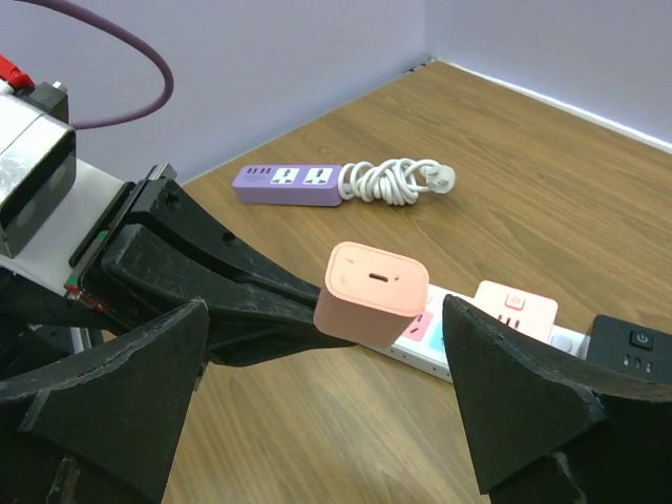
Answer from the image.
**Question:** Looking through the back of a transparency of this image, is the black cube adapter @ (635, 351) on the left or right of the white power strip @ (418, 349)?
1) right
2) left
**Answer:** 2

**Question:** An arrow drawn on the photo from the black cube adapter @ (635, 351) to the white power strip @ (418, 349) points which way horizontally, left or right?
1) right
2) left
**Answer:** 2

